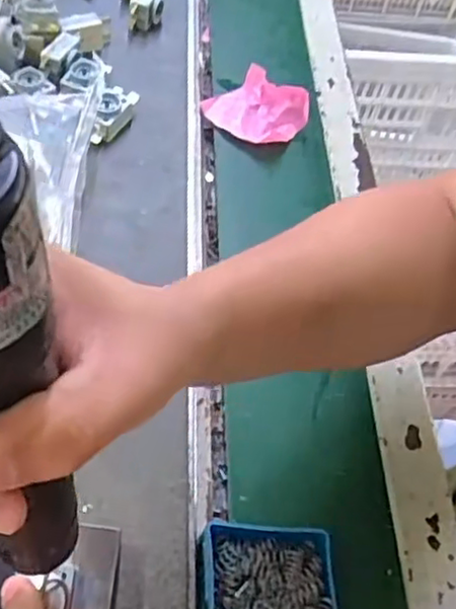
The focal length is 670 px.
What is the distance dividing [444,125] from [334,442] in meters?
0.762

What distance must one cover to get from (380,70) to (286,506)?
2.313ft

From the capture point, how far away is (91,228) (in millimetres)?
458

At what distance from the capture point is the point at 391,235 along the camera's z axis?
341 millimetres

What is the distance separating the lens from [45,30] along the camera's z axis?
525mm

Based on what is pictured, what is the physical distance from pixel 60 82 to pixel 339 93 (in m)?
0.272

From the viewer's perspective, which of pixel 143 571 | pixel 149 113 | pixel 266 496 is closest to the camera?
pixel 143 571

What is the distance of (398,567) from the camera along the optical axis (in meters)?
0.405

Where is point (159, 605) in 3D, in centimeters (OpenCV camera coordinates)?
(-3.5, 15.1, 34.3)

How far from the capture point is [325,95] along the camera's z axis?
2.093 feet

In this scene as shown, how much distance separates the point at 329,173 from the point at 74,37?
246mm

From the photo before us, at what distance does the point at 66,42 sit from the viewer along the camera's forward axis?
21.04 inches

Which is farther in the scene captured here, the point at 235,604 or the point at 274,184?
the point at 274,184

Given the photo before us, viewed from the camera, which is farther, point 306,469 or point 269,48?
point 269,48

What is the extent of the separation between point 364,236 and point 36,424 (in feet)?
0.727

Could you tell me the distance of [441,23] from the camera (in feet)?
5.203

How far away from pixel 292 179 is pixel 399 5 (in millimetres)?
1180

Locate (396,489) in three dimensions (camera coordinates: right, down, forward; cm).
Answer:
(10.3, 11.4, 42.9)

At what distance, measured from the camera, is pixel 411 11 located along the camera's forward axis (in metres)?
1.555

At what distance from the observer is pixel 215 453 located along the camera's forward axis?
443 mm

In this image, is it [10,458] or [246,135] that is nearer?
[10,458]

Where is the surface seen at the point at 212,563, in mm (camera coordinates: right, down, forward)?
(-9, 139, 366)

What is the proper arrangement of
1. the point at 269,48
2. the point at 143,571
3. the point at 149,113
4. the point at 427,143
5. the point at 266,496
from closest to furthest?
the point at 143,571 < the point at 266,496 < the point at 149,113 < the point at 269,48 < the point at 427,143
